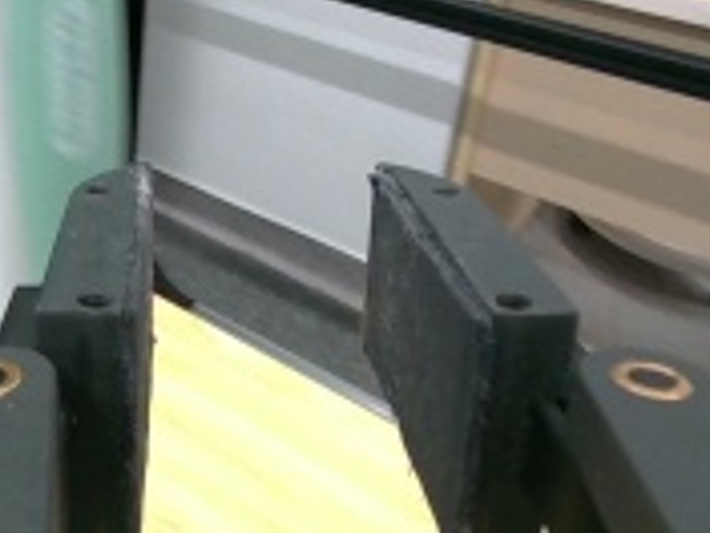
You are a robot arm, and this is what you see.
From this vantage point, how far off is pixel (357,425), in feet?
roughly 2.1 feet
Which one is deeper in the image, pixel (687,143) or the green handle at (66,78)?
pixel (687,143)
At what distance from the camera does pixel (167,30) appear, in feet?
roughly 5.8 feet
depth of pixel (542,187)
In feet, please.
roughly 5.1 feet
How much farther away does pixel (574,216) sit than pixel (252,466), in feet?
roughly 5.3 feet
